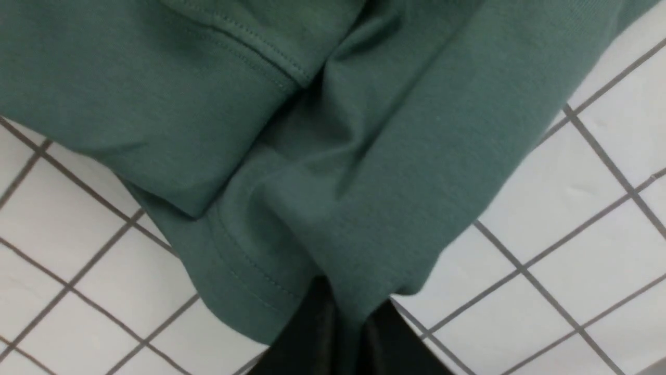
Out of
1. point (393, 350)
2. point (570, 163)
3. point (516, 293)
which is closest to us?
point (393, 350)

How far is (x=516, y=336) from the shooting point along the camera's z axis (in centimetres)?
20.2

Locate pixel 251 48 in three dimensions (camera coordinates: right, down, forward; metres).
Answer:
(-0.026, -0.044, 0.144)

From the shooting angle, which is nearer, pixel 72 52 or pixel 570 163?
pixel 72 52

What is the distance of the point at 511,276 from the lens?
7.47 inches

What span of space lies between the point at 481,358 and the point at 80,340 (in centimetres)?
17.6

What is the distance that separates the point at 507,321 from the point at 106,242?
167 millimetres

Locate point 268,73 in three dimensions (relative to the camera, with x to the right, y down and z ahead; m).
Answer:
(-0.021, -0.037, 0.146)

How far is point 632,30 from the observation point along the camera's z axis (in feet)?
0.494

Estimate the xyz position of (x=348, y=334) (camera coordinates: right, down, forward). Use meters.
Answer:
(0.003, 0.029, 0.097)

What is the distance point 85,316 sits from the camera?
20.1 cm

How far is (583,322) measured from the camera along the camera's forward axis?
0.198 metres

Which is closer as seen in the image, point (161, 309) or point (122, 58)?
point (122, 58)

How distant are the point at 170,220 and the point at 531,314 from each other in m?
0.149

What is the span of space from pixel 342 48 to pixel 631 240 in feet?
0.435

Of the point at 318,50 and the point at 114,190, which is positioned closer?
the point at 318,50

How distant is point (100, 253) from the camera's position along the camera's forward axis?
0.188 meters

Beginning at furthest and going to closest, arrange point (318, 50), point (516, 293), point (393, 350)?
point (516, 293) → point (318, 50) → point (393, 350)

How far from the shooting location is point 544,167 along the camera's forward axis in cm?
17.1

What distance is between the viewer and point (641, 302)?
0.192 m

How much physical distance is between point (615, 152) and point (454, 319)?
8.9 cm

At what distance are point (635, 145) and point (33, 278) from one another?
0.237 m

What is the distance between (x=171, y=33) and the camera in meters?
0.146
